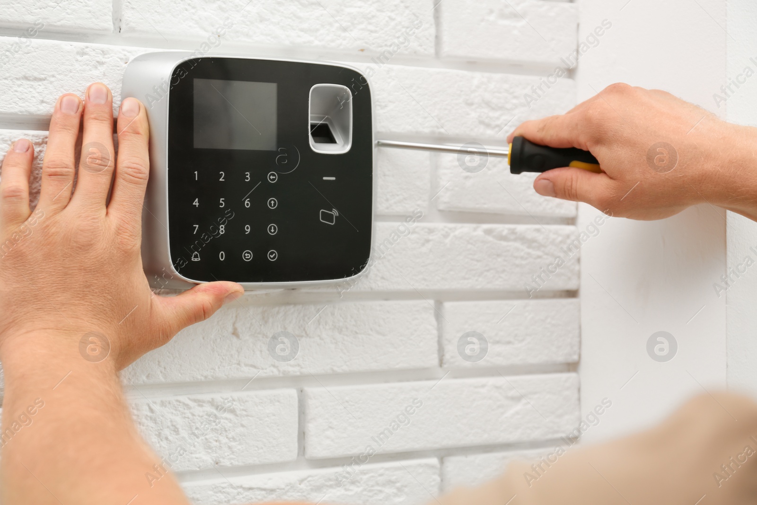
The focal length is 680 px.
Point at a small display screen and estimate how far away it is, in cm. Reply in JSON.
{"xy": [234, 114], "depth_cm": 42.0}
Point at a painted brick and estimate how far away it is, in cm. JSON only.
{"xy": [313, 334], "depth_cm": 46.9}
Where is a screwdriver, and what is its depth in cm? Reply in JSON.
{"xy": [515, 154], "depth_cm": 43.6}
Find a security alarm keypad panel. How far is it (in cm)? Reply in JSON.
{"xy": [265, 171], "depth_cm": 42.7}
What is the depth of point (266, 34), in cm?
45.6
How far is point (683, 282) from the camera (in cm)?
48.5
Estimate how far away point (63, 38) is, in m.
0.425
